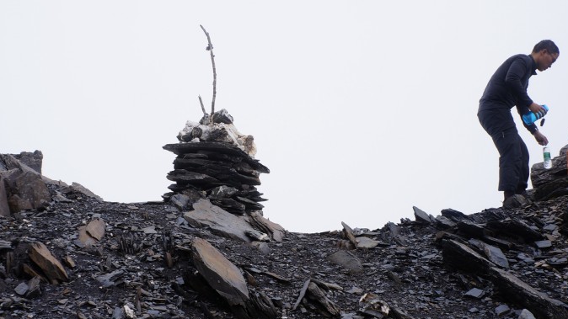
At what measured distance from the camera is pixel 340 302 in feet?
25.1

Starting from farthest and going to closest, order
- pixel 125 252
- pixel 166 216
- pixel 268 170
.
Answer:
1. pixel 268 170
2. pixel 166 216
3. pixel 125 252

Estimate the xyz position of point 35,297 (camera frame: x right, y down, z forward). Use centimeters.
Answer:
(-330, 184, 652)

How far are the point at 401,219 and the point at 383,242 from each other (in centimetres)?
158

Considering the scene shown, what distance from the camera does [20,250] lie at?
738 cm

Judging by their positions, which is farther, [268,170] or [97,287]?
[268,170]

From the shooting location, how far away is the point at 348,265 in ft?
30.4

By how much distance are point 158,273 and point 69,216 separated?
104 inches

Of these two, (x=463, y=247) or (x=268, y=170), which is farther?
(x=268, y=170)

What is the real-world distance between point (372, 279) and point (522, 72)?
6.67 meters

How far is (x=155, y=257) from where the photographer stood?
26.8ft

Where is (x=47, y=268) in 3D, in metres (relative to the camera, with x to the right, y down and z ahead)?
(-3.39, 1.58, 7.02)

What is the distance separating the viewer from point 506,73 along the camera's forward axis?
38.8 feet

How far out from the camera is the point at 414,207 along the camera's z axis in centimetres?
1151

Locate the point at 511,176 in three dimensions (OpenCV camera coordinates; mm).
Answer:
(5587, 419, 11773)

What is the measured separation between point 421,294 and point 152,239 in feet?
15.8

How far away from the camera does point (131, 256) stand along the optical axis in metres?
8.17

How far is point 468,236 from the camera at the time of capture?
961 cm

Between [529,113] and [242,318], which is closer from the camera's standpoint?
[242,318]

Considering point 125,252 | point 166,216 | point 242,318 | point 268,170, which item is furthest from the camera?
point 268,170

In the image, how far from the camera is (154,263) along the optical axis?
26.4 feet

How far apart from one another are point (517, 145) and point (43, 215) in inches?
419

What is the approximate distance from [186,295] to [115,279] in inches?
43.6
